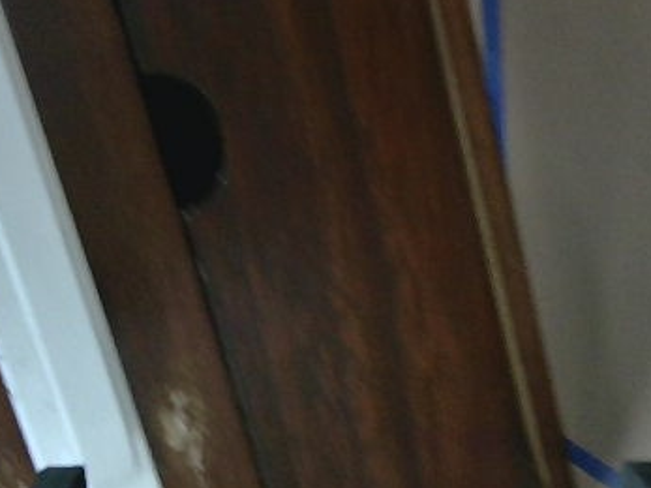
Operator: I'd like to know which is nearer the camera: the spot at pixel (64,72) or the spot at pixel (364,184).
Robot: The spot at pixel (64,72)
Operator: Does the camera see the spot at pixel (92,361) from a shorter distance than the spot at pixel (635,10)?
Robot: Yes
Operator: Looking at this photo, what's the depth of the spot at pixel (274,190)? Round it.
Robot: Approx. 26cm
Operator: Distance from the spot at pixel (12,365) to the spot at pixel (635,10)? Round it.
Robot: Approx. 19cm
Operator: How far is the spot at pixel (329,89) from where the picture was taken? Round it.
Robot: Approx. 27cm
